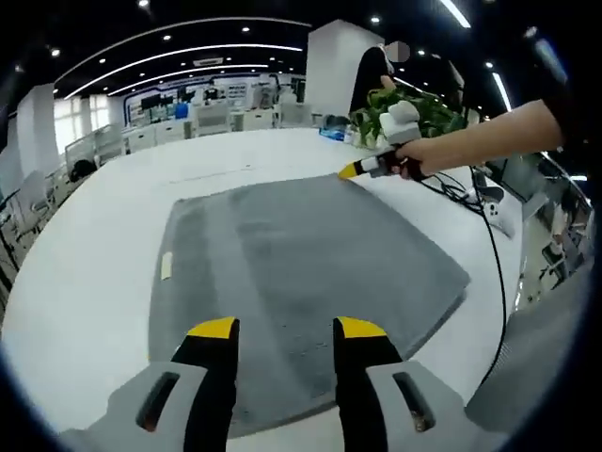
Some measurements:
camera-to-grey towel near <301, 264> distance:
22.6cm
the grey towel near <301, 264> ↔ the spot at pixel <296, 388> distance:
13.7cm
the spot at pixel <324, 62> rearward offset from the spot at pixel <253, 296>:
233.5cm
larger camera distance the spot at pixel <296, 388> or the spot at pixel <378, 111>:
the spot at pixel <378, 111>
